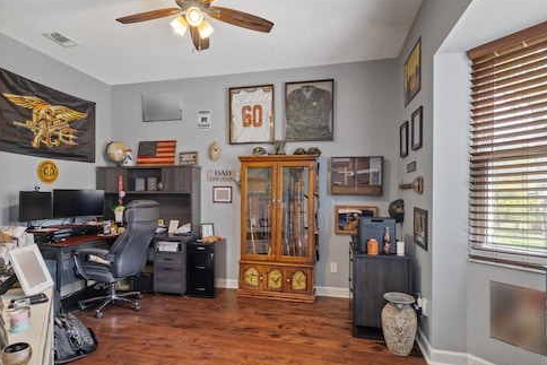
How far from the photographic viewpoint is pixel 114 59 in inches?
142

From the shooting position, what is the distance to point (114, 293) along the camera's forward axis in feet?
10.7

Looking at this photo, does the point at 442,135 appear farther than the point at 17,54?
No

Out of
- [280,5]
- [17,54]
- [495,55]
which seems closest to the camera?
[495,55]

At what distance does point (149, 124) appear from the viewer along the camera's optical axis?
4369 millimetres

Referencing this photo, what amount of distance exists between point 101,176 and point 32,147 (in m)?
0.97

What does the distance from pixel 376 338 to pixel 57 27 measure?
13.5 ft

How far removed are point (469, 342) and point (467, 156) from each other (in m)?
1.33

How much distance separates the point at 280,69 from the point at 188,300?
3.08 m

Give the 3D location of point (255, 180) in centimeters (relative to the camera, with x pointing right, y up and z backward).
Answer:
(-23, 2, -380)

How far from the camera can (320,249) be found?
3833 millimetres

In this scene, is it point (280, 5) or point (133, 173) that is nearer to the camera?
point (280, 5)

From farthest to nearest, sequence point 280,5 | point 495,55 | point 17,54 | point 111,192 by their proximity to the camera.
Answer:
point 111,192 > point 17,54 > point 280,5 > point 495,55

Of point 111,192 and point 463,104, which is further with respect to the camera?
point 111,192

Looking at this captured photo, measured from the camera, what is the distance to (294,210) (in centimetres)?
369

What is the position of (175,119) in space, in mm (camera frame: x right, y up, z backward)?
(-1372, 873, -4274)

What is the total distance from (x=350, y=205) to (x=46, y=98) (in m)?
3.76

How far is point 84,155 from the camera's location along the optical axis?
3.91 m

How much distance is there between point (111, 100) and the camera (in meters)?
4.47

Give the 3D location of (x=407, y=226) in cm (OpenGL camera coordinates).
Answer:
(132, -44, -310)

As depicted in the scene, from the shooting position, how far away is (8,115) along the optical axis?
3008 millimetres

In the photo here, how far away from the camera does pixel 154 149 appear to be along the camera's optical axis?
4.30 m
